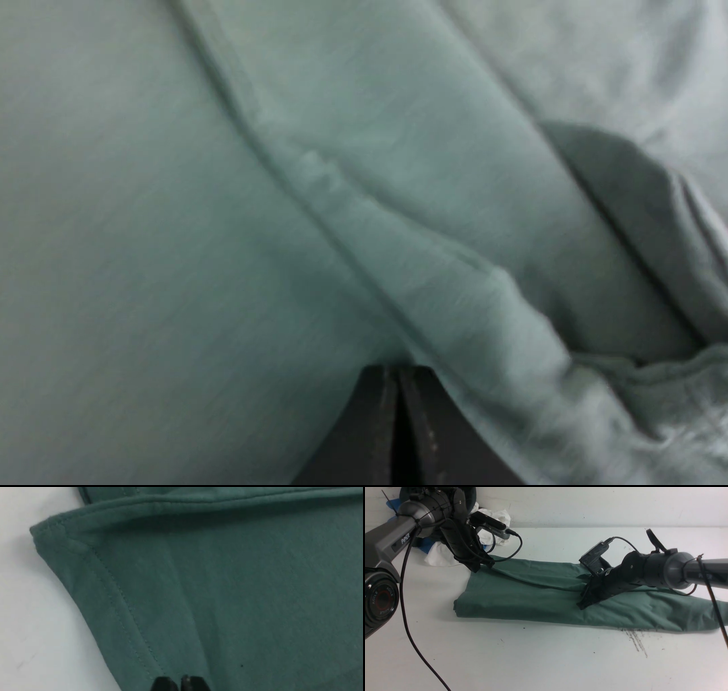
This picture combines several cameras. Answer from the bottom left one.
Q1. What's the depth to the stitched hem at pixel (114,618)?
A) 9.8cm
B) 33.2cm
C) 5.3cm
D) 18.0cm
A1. D) 18.0cm

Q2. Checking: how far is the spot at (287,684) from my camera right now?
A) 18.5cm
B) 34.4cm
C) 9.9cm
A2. A) 18.5cm

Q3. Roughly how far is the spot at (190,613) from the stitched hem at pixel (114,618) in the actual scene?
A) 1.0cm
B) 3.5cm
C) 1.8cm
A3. B) 3.5cm

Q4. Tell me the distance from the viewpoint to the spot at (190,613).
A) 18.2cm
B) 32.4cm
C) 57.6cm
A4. A) 18.2cm

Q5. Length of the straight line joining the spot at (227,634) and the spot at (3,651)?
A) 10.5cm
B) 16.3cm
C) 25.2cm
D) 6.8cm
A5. A) 10.5cm

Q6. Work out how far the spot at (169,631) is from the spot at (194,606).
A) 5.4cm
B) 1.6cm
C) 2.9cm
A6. B) 1.6cm

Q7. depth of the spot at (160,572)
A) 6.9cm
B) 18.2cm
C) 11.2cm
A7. B) 18.2cm

